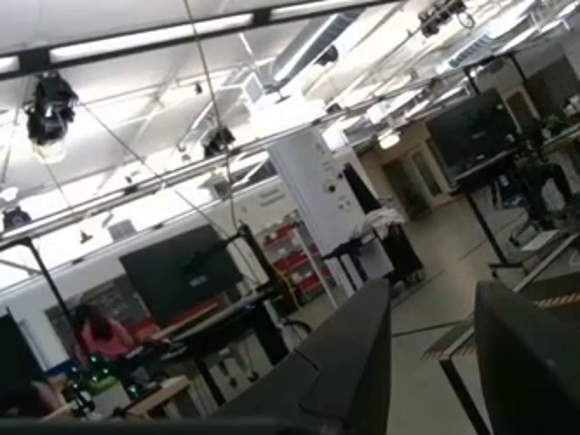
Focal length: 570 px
> distance camera the spot at (272, 192)
I need it in cm. Just the number.
500
> distance camera the spot at (188, 180)
I need it in cm. Just the number.
505
> distance camera the spot at (147, 18)
I need it in cm. Just the number.
371
